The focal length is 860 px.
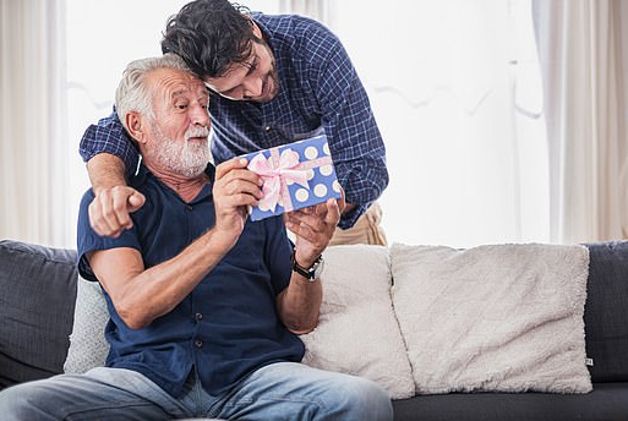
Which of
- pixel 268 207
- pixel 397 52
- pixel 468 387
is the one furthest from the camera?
pixel 397 52

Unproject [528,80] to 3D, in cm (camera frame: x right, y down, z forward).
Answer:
(84, -51, 339)

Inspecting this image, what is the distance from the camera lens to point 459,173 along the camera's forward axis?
3.38m

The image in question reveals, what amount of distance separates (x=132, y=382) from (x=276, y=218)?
0.54 meters

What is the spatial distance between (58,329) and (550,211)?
1.98 meters

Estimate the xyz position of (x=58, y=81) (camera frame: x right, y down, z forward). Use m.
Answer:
(-1.00, -0.50, 3.34)

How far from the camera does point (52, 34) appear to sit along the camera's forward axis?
3.33 metres

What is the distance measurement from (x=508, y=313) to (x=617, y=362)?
0.33m

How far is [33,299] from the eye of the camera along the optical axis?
2290 millimetres

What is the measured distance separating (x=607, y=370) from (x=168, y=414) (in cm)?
118

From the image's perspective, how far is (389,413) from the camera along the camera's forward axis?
1.82m

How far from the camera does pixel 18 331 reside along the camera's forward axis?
7.44 feet

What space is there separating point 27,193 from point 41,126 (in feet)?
0.87

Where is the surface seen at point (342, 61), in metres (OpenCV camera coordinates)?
(0.07, -0.39, 2.24)

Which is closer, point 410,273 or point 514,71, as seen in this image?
point 410,273

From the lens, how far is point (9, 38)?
3.32 meters

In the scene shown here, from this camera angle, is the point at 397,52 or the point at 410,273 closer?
the point at 410,273

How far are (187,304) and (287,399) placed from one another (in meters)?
0.34

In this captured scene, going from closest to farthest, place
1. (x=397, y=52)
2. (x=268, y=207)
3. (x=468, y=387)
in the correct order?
(x=268, y=207) → (x=468, y=387) → (x=397, y=52)

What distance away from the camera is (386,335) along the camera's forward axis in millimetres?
2232

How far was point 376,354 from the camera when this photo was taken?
86.3 inches

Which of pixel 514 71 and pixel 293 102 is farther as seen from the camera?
pixel 514 71

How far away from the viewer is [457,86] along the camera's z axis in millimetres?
3370
